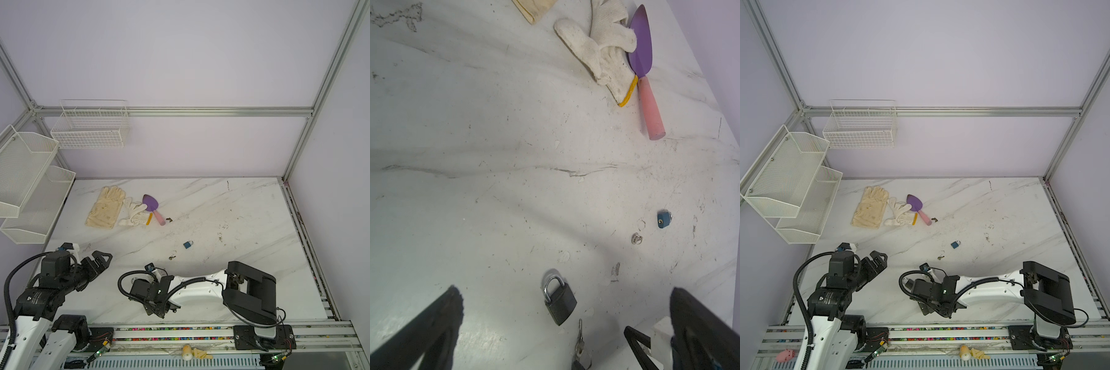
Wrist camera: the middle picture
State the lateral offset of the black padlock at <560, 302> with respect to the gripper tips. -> Left by 0.8cm
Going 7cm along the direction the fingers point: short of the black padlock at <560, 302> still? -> Yep
